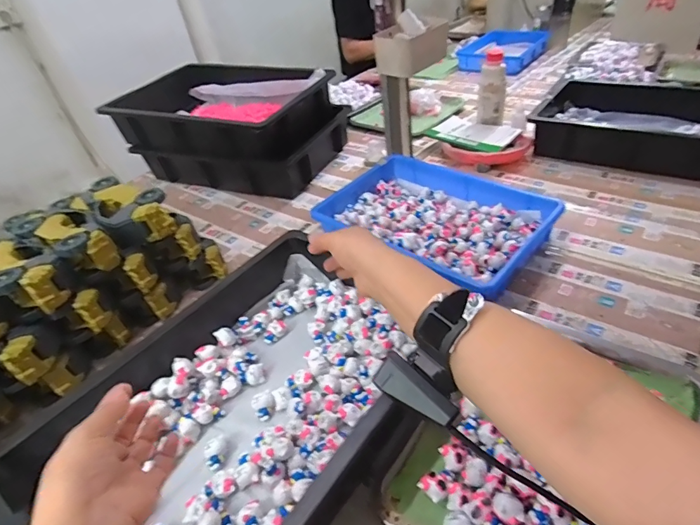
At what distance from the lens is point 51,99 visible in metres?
1.712

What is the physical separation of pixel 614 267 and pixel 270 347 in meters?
0.516

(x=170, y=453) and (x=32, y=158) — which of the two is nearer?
(x=170, y=453)

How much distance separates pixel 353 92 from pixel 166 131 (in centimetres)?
56.7

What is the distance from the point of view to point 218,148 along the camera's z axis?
0.876 meters

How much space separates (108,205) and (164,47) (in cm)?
141.0

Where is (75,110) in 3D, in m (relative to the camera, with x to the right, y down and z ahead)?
(-1.071, -0.598, 1.755)

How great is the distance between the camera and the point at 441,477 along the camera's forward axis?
396mm

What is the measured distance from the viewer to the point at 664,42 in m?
1.424

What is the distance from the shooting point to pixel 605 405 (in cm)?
21.8

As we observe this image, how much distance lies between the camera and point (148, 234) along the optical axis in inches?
24.70

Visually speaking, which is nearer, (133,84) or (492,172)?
(492,172)

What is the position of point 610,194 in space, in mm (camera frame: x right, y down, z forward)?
(503, -129, 770)

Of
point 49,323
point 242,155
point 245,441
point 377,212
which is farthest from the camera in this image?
point 242,155

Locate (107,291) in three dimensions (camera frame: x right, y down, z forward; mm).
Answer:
(-340, 42, 620)

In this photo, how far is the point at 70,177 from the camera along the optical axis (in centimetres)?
183.2

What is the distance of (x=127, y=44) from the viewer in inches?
67.08

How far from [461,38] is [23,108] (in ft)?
5.622

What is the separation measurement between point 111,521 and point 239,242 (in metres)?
0.597

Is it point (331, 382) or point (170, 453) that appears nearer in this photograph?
point (170, 453)

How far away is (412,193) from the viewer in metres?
0.799

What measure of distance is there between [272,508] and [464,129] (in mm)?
870

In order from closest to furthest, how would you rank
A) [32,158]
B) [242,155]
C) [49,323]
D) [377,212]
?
[49,323] < [377,212] < [242,155] < [32,158]
